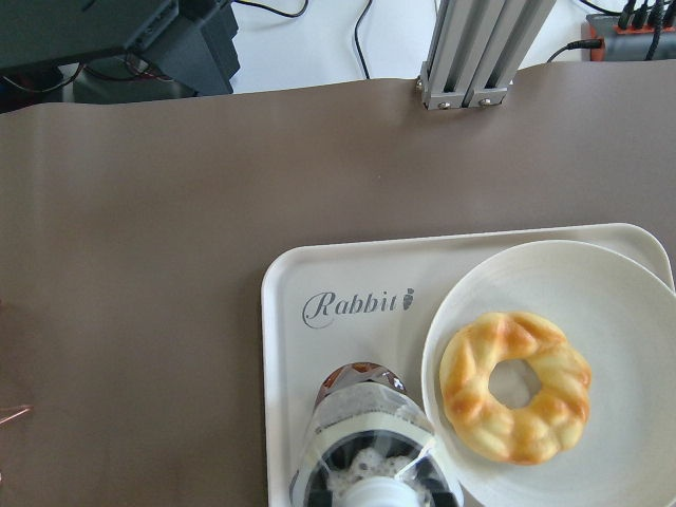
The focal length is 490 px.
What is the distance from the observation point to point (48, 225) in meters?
0.403

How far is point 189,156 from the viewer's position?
0.409 m

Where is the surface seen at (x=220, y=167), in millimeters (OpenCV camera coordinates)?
(-99, -70, 406)

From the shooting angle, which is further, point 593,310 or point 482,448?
point 593,310

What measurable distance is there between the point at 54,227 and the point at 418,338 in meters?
0.309

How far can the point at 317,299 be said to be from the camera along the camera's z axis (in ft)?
1.247

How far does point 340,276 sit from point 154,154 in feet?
0.617

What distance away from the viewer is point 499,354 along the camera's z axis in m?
0.342

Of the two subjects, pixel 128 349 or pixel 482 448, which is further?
pixel 128 349

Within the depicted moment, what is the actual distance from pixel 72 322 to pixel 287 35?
0.370 meters

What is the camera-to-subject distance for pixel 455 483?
217mm

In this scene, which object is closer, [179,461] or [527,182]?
[179,461]

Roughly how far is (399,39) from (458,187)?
0.234 m

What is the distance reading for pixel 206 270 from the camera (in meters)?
0.390

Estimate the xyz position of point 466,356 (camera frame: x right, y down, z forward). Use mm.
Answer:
(88, 73, 340)

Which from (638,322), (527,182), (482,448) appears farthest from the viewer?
(527,182)

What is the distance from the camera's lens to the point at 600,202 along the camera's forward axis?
0.385m

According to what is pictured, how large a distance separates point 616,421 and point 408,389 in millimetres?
150

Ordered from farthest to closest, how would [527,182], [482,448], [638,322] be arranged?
[527,182]
[638,322]
[482,448]

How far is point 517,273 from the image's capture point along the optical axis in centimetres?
36.7

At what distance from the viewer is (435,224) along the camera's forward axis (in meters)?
0.388

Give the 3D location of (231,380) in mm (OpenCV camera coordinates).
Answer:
(-82, 98, 372)

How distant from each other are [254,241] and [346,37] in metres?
0.283
